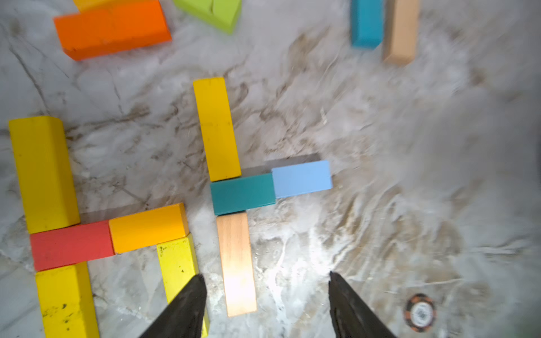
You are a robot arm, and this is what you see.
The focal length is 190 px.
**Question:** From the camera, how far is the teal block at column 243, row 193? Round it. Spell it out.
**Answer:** Seven inches.

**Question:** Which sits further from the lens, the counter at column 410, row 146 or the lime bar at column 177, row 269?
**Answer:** The counter.

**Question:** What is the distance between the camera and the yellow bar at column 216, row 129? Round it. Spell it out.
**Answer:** Seven inches.

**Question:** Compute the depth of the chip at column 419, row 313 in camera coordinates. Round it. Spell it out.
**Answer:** Nine inches.

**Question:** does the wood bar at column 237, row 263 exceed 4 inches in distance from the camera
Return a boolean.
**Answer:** True

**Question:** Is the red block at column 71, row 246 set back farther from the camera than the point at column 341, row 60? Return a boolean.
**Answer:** False

